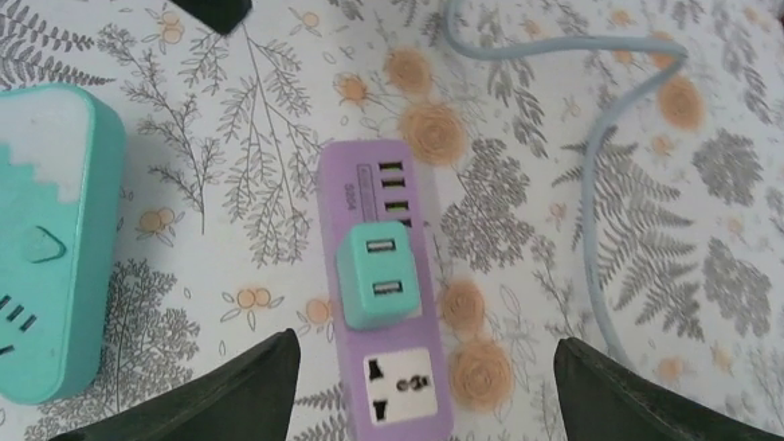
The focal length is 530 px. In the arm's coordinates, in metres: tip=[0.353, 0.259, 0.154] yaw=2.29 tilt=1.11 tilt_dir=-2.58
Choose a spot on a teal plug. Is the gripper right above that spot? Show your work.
Teal plug: pixel (380, 292)
Going straight down, the gripper lands at: (359, 367)
Gap right in the picture: about 0.001 m
Gap up in the picture: about 0.028 m
Picture right, in the arm's axes = (cos(yaw), sin(yaw)) = (cos(2.29), sin(2.29)) = (-0.659, 0.752)
Picture up, in the arm's axes = (-sin(yaw), cos(yaw)) = (-0.752, -0.659)
Move = gap right * picture right + gap up * picture up = 0.001 * (-0.659, 0.752) + 0.028 * (-0.752, -0.659) = (-0.022, -0.018) m
New position = tip + move = (0.353, 0.259) + (-0.022, -0.018) = (0.331, 0.241) m
Distance to move = sqrt((-0.022)^2 + (-0.018)^2) = 0.028 m
Lined up (within 0.02 m)? 0.028 >= 0.02, so no
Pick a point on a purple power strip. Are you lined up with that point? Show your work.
Purple power strip: pixel (404, 350)
Going straight down, the gripper lands at: (359, 367)
Gap right in the picture: about 0.023 m
Gap up in the picture: about 0.009 m
Picture right, in the arm's axes = (cos(yaw), sin(yaw)) = (cos(2.29), sin(2.29)) = (-0.659, 0.752)
Picture up, in the arm's axes = (-sin(yaw), cos(yaw)) = (-0.752, -0.659)
Move = gap right * picture right + gap up * picture up = 0.023 * (-0.659, 0.752) + 0.009 * (-0.752, -0.659) = (-0.022, 0.011) m
New position = tip + move = (0.353, 0.259) + (-0.022, 0.011) = (0.331, 0.270) m
Distance to move = sqrt((-0.022)^2 + 0.011^2) = 0.025 m
Lined up (within 0.02 m)? 0.025 >= 0.02, so no
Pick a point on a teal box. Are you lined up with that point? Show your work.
Teal box: pixel (61, 135)
Going straight down, the gripper lands at: (359, 367)
Gap right in the picture: about -0.132 m
Gap up in the picture: about 0.093 m
Picture right, in the arm's axes = (cos(yaw), sin(yaw)) = (cos(2.29), sin(2.29)) = (-0.659, 0.752)
Picture up, in the arm's axes = (-sin(yaw), cos(yaw)) = (-0.752, -0.659)
Move = gap right * picture right + gap up * picture up = -0.132 * (-0.659, 0.752) + 0.093 * (-0.752, -0.659) = (0.017, -0.161) m
New position = tip + move = (0.353, 0.259) + (0.017, -0.161) = (0.370, 0.098) m
Distance to move = sqrt(0.017^2 + (-0.161)^2) = 0.162 m
Lined up (within 0.02 m)? 0.162 >= 0.02, so no
